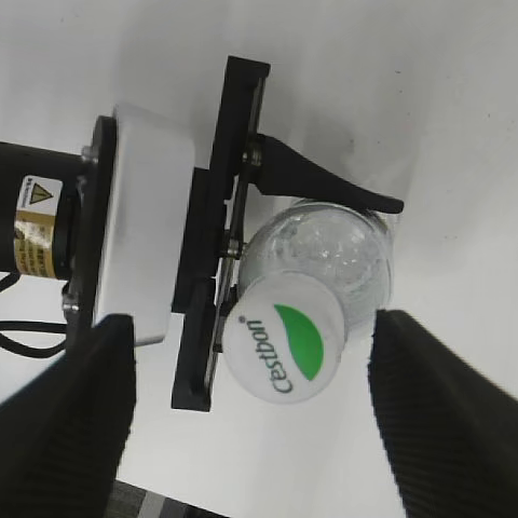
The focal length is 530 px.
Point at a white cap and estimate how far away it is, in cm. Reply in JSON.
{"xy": [284, 329], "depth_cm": 12.6}
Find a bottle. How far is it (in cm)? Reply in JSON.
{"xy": [313, 301], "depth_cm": 12.7}
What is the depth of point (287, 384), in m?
0.128
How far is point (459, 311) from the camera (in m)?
0.294
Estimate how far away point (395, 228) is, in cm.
29.3
